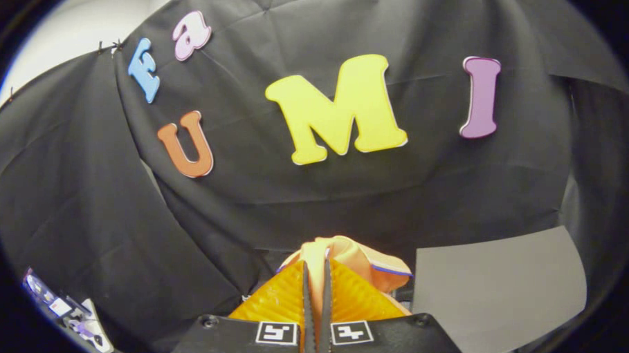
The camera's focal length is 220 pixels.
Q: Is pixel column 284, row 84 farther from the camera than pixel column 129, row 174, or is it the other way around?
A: Pixel column 129, row 174
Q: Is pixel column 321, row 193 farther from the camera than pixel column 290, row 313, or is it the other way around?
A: Pixel column 321, row 193
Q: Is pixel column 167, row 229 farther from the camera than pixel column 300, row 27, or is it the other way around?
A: Pixel column 167, row 229
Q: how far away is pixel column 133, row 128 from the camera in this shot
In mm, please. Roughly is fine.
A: 835 millimeters
